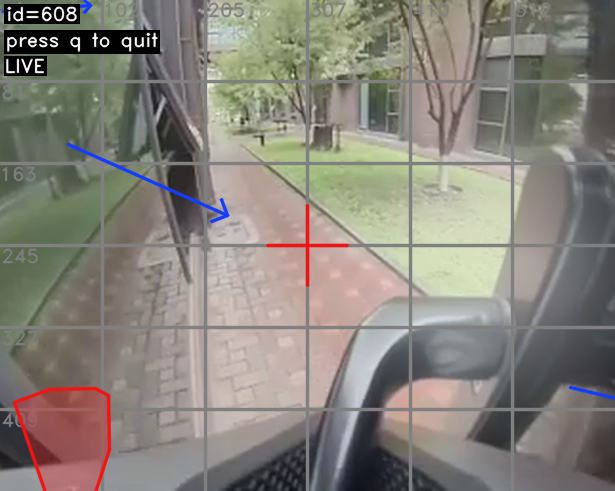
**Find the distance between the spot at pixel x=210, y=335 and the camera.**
1.73 metres

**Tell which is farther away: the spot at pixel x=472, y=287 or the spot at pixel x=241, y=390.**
the spot at pixel x=472, y=287

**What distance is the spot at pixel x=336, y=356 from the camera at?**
1.49 metres

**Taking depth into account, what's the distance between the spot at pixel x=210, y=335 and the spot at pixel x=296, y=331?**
0.55 metres

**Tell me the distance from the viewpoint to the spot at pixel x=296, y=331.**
1.70 metres

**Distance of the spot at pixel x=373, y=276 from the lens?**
2.17 metres

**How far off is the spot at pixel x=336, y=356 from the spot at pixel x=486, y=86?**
7.36 metres

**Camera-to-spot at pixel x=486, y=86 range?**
5.68 metres

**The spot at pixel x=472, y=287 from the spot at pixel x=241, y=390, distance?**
1.70 metres

